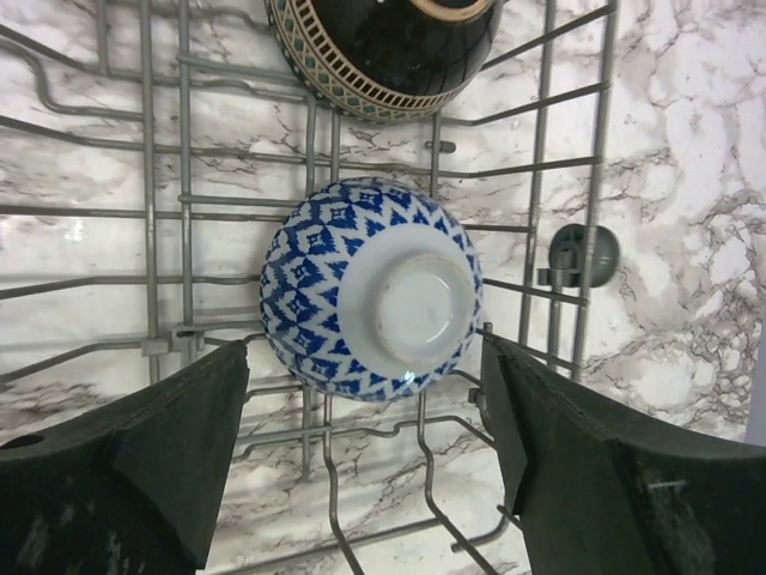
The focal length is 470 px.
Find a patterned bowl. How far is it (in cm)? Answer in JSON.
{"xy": [371, 276], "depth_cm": 19.5}
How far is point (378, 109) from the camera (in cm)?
21.4
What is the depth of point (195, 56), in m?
0.198
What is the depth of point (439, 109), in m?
0.253
